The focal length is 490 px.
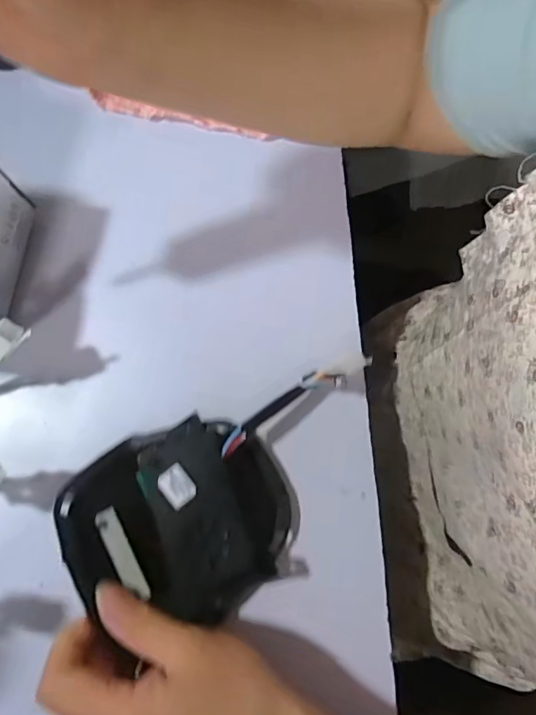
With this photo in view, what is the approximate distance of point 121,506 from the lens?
31.0 centimetres

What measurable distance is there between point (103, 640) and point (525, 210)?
1.028 feet

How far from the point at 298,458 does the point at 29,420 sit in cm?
18.9

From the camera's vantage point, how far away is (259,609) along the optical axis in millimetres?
325

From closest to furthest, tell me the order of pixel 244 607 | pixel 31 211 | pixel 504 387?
pixel 504 387
pixel 244 607
pixel 31 211

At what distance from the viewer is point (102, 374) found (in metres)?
0.36

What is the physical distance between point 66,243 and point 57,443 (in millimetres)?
150

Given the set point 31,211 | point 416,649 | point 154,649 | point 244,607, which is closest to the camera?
point 154,649

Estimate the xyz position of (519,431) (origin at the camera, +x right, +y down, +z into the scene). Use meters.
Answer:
(0.120, 0.035, 0.232)

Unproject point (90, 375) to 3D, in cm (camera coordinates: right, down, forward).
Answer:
(-12.6, 1.2, 35.9)

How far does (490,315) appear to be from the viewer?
0.25 metres

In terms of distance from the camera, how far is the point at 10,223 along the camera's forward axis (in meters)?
0.35

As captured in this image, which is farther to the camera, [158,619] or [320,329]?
[320,329]

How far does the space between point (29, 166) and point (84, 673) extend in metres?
0.34

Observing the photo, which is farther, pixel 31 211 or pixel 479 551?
pixel 31 211

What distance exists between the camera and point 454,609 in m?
0.35

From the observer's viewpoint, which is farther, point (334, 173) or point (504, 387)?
point (334, 173)

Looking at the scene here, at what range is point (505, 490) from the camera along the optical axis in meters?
0.26

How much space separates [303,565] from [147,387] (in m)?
0.16

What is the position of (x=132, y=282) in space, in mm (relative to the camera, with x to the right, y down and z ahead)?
(-101, -56, 369)

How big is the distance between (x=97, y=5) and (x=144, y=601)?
0.30m

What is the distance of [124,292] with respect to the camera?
0.37 meters

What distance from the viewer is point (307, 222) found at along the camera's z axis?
0.38m
